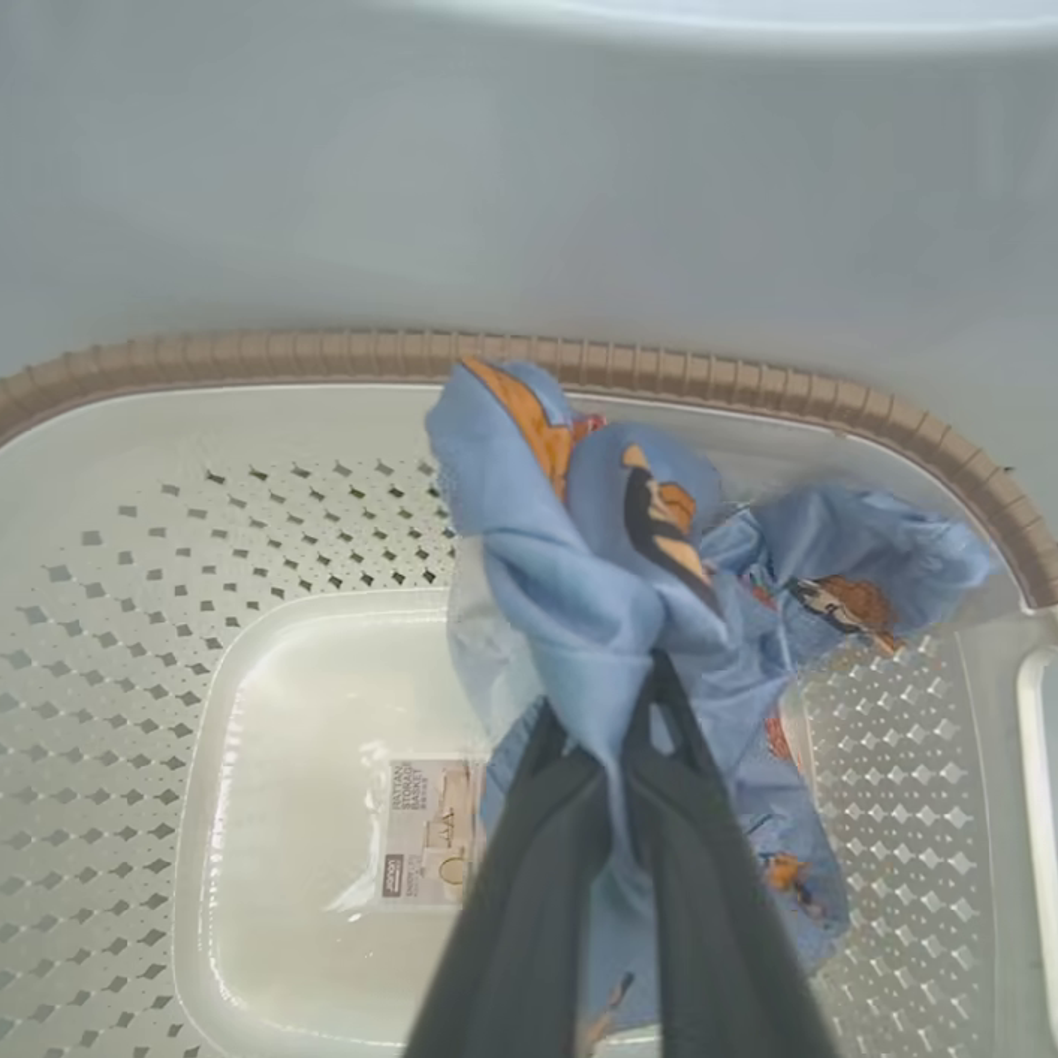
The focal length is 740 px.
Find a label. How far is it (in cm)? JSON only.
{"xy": [430, 855], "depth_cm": 26.9}
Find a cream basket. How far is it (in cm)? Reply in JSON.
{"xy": [150, 536], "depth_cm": 22.4}
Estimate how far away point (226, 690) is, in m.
0.27
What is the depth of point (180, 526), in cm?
22.7
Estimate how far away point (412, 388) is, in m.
0.18
